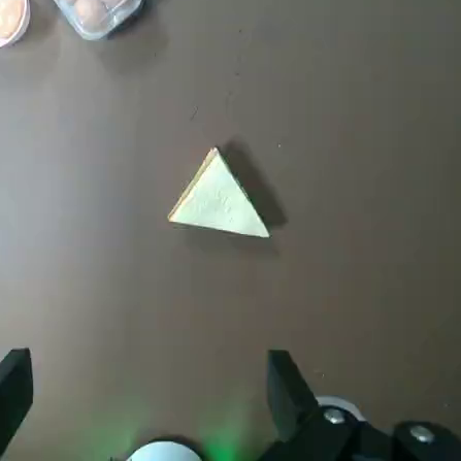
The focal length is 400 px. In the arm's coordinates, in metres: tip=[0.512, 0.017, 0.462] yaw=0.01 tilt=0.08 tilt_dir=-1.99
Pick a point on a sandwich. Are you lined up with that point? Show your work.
Sandwich: pixel (219, 201)
Going straight down, the gripper lands at: (179, 198)
Error right in the image ≈ 0.056 m
Error up in the image ≈ -0.003 m
Image right, in the arm's axes = (cos(yaw), sin(yaw)) = (cos(0.01), sin(0.01)) = (1.000, 0.010)
Image up, in the arm's axes = (-sin(yaw), cos(yaw)) = (-0.010, 1.000)
Move = error right × image right + error up × image up = 0.056 × (1.000, 0.010) + (-0.003) × (-0.010, 1.000) = (0.056, -0.002) m
Target = tip + move = (0.512, 0.017) + (0.056, -0.002) = (0.568, 0.015) m
Distance to move = √(0.056² + (-0.002)²) = 0.056 m
Lined up (within 0.02 m)? 0.056 ≥ 0.02, so no
